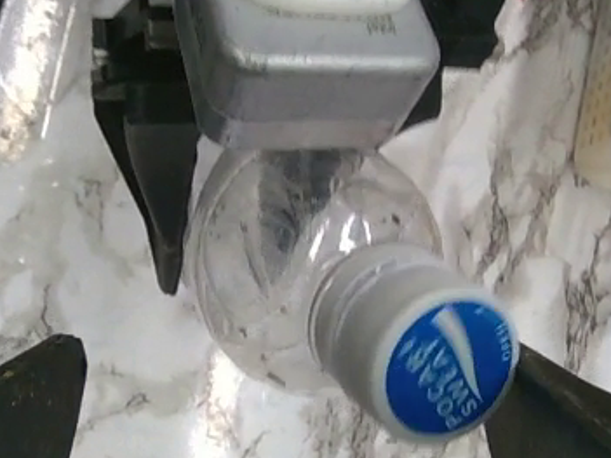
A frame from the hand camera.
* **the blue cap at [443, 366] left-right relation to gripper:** Right.
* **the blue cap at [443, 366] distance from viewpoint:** 11.4 centimetres.
